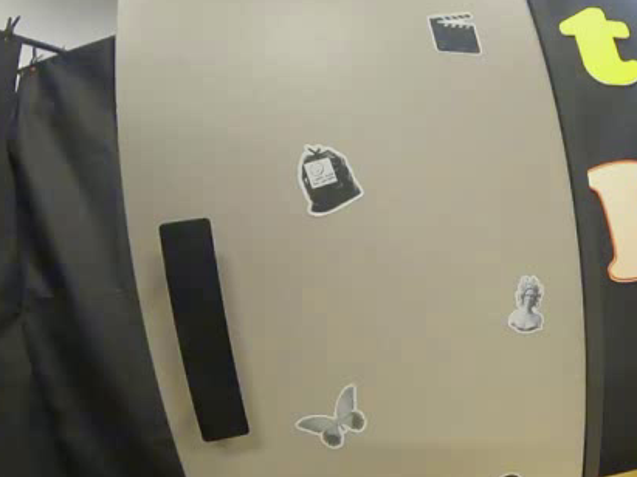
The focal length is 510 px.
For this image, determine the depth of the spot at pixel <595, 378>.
Approximately 384 mm.

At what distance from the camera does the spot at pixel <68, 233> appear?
Estimated at 1072 mm.

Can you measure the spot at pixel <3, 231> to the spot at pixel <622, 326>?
Straight line: 1466 mm.

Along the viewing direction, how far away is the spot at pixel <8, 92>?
I'd say 1109 mm.

